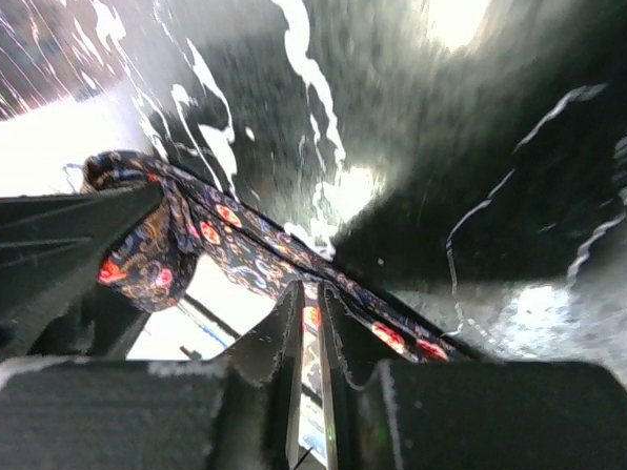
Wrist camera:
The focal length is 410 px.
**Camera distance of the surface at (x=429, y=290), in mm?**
108

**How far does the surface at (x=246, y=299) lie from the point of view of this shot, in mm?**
259

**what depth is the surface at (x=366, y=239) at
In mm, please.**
111

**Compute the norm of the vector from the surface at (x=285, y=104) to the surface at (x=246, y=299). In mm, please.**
183

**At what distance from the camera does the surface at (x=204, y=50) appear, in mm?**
99

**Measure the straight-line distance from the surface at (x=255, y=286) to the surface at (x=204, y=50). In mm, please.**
116

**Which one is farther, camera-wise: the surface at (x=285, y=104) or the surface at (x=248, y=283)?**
surface at (x=248, y=283)

